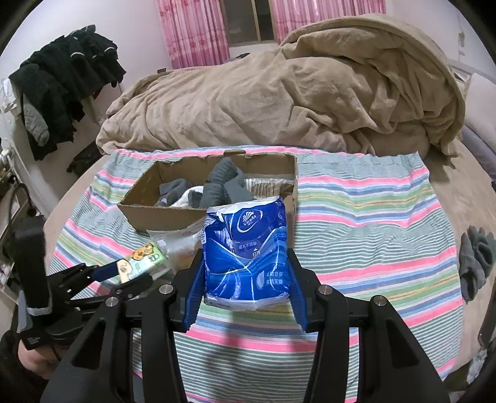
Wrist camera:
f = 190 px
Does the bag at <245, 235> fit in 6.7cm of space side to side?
Yes.
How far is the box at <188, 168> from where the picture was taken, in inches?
It's about 12.6in away.
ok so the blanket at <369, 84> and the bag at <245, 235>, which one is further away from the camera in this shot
Looks like the blanket.
